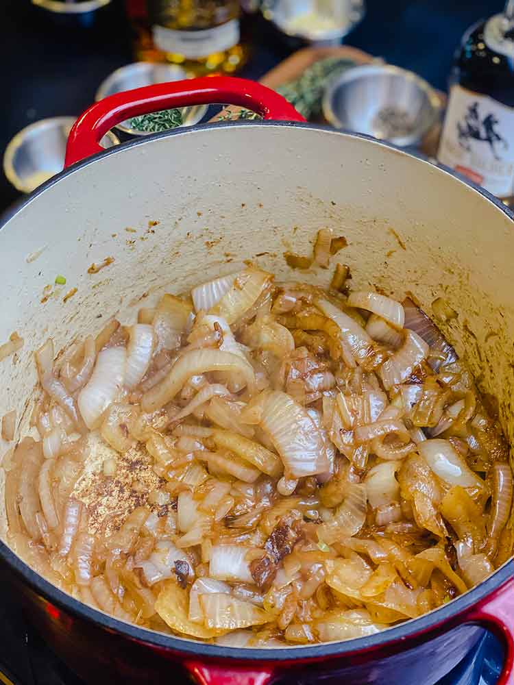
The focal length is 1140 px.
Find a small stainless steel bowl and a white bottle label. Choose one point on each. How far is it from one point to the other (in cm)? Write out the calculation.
Small stainless steel bowl: pixel (147, 78), depth ≈ 86.6 cm
White bottle label: pixel (197, 40), depth ≈ 86.0 cm
Gap in the image plane ≈ 4.8 cm
Depth gap = 86.6 − 86.0 = 0.6 cm
Total distance = √(gap in the image plane² + depth gap²) = √(4.8² + 0.6²) = 4.8 cm
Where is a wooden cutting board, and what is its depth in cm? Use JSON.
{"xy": [312, 57], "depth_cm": 87.8}
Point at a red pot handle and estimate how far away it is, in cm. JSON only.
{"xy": [171, 98], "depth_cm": 61.5}
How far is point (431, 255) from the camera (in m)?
0.660
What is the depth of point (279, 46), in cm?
93.4
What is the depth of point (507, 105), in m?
0.746
